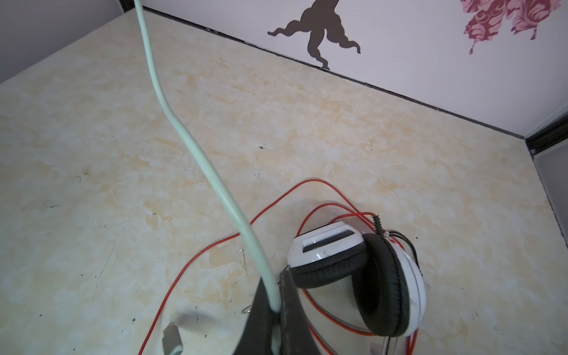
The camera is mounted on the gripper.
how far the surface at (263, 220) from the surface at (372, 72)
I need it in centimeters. I'd say 48.0 cm.
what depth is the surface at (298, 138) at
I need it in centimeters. Estimated at 41.0 cm.
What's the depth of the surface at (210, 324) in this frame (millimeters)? Depth: 247 mm.
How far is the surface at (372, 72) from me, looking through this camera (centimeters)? Depth: 53.7 cm.
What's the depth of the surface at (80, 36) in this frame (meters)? Its depth is about 0.547 m.
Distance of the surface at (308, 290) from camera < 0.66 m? yes
